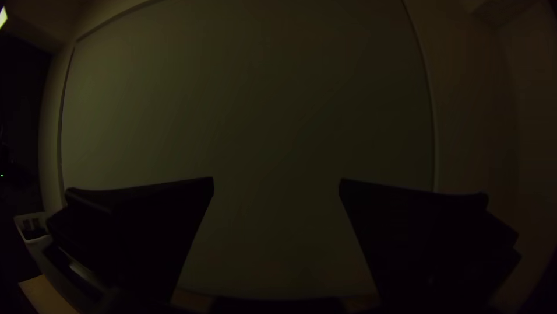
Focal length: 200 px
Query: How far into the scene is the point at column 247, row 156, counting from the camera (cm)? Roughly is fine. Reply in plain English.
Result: The point at column 247, row 156 appears at a camera distance of 58 cm.
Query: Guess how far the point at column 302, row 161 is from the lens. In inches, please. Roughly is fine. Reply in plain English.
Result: The camera is separated from the point at column 302, row 161 by 23 in.
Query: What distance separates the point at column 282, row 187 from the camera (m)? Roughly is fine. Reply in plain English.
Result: Relative to the camera, the point at column 282, row 187 sits at a depth of 0.58 m.
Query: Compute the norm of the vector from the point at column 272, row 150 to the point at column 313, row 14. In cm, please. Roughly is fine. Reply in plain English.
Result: The real-world distance between the point at column 272, row 150 and the point at column 313, row 14 is approximately 49 cm.
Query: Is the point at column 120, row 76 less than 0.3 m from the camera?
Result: No
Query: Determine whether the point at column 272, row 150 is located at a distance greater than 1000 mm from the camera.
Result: No
